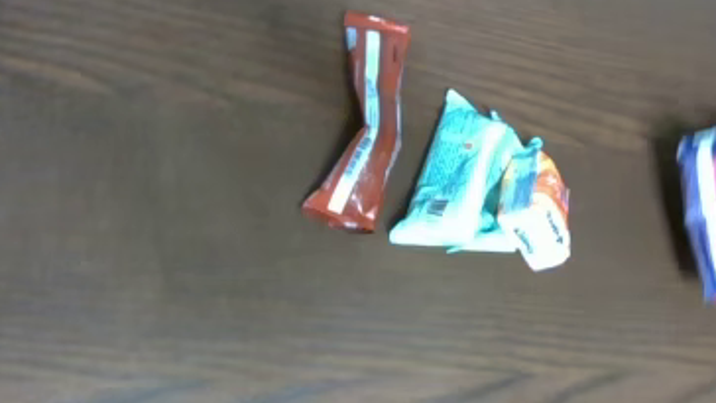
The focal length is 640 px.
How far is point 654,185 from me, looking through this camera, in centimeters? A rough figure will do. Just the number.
50

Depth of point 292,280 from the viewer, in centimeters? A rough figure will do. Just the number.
43

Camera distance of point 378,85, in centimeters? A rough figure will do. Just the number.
45

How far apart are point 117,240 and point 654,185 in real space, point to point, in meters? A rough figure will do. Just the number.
0.40

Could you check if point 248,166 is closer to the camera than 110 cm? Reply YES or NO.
YES

